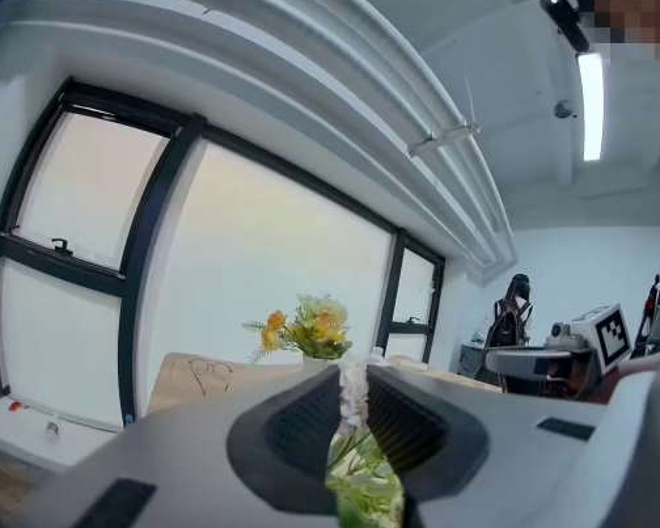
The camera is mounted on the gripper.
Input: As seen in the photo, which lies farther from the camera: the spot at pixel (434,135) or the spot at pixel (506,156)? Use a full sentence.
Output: Between the spot at pixel (434,135) and the spot at pixel (506,156), the more distant from the lens is the spot at pixel (506,156).
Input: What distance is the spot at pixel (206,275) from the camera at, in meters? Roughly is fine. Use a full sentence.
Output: The spot at pixel (206,275) appears at a camera distance of 0.9 m.
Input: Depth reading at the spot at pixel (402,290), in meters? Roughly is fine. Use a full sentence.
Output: The camera sees the spot at pixel (402,290) at a depth of 1.8 m.
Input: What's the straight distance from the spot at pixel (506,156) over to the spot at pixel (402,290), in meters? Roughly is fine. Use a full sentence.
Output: The estimated distance from the spot at pixel (402,290) to the spot at pixel (506,156) is 2.5 m.
